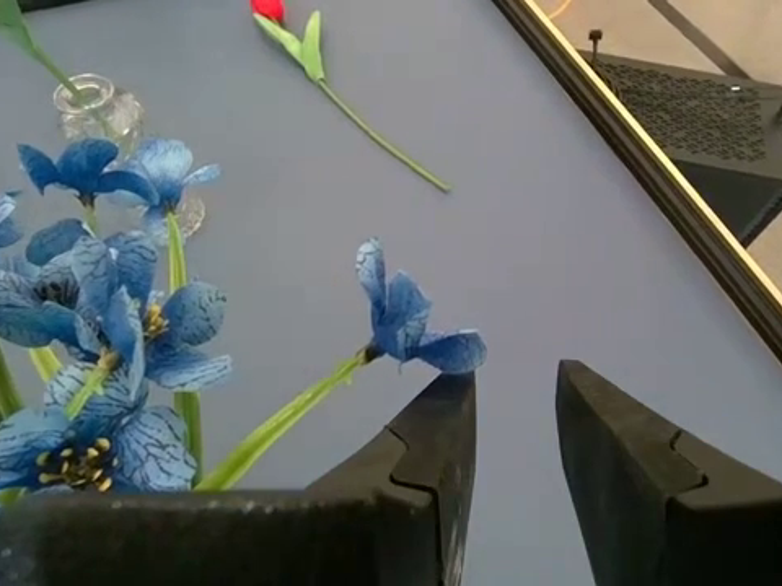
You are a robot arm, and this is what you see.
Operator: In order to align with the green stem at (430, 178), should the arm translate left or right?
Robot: Confirmed: left.
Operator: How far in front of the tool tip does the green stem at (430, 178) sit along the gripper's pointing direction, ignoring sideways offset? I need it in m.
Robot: Close to 0.40 m.
